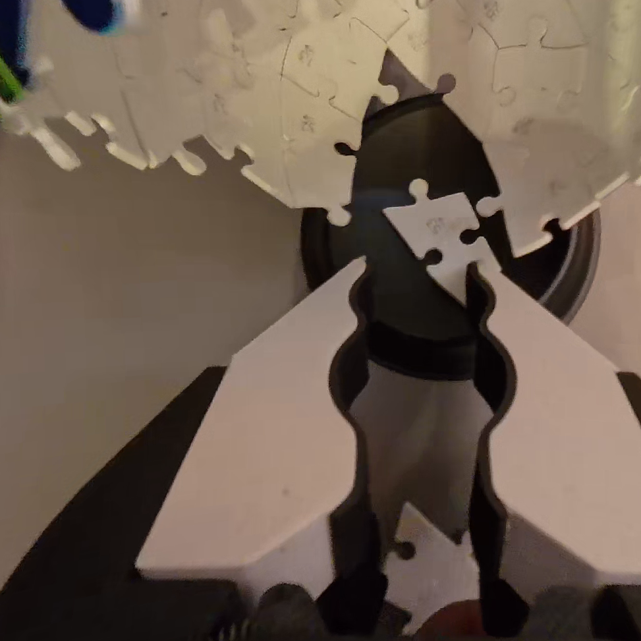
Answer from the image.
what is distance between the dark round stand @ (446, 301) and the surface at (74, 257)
Around 121 millimeters, point to point.
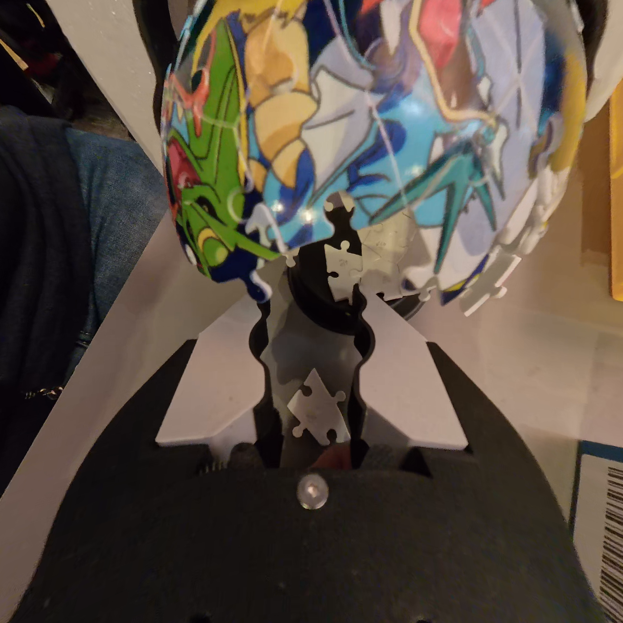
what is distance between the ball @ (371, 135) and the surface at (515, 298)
Around 152 millimeters, point to point.
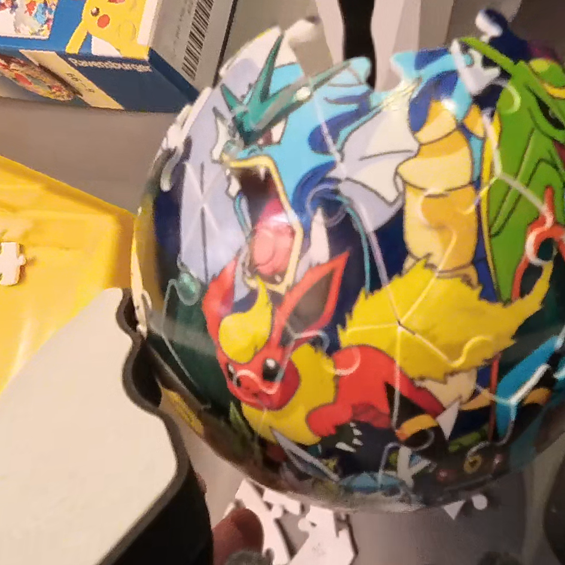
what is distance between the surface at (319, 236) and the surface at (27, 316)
Around 262 millimeters, point to point.
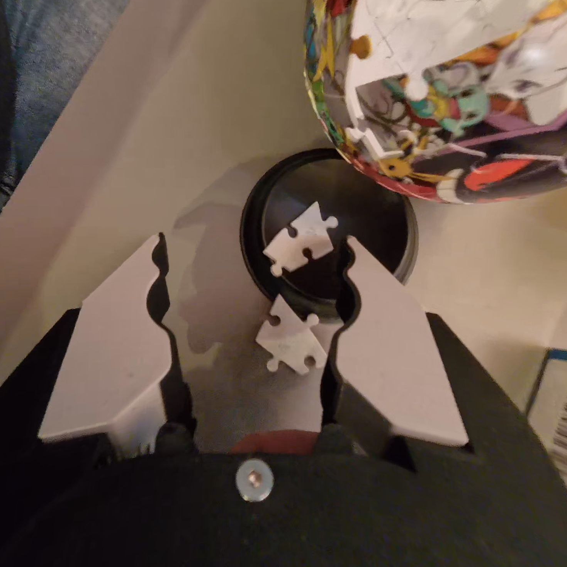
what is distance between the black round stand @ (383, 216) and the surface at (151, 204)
Around 122 millimeters, point to point.
